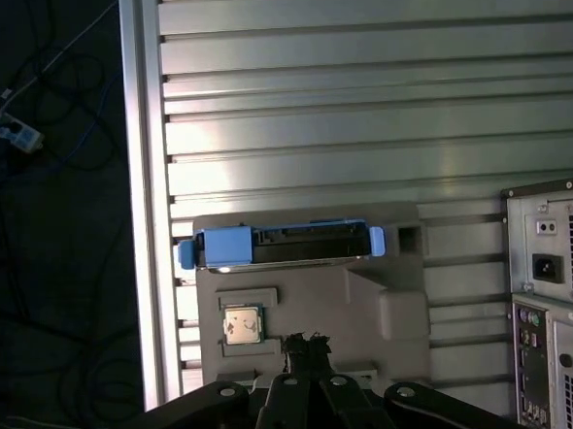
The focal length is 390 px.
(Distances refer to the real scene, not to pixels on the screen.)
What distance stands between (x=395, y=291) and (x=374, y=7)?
0.974 ft

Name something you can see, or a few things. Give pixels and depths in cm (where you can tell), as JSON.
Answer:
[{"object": "disk", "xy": [284, 247], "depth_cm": 21.7}, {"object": "grey holder block", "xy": [356, 299]}, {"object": "processor chip", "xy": [242, 323], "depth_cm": 34.7}]

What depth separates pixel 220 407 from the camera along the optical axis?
101 millimetres

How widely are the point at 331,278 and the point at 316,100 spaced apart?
0.569 ft

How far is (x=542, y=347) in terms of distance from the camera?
33.2 centimetres

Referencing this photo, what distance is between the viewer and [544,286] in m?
0.347

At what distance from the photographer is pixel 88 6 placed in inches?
46.69

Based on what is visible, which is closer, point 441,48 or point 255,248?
point 255,248

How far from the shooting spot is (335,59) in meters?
0.380

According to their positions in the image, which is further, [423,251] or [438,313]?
[438,313]

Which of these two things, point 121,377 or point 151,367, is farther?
point 121,377

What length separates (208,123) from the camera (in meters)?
0.371

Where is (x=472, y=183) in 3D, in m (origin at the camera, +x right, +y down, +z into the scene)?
(0.185, -0.030, 0.384)

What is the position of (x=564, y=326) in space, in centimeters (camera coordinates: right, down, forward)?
(22.2, 8.9, 30.7)

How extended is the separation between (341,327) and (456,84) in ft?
0.874

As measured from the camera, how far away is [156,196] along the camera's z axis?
366 mm

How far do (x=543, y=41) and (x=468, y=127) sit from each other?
4.73 inches

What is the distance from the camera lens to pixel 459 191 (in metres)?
0.383
